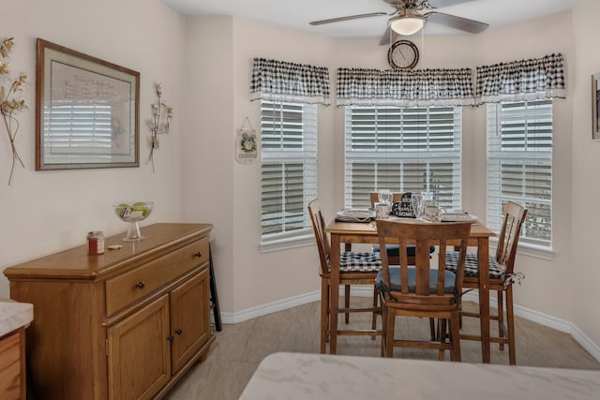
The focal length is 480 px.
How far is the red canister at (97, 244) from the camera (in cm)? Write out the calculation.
Edge pixels: (96, 230), (96, 255)
Physical span ≈ 11.5 cm
Apparent span = 255 - 230 = 25 px
Depth = focal length · physical span / apparent span = 480 · 11.5 / 25 = 220.8 cm
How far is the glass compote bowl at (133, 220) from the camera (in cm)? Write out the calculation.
Edge pixels: (134, 202), (134, 241)
Physical span ≈ 20.9 cm
Apparent span = 241 - 202 = 39 px
Depth = focal length · physical span / apparent span = 480 · 20.9 / 39 = 257.2 cm
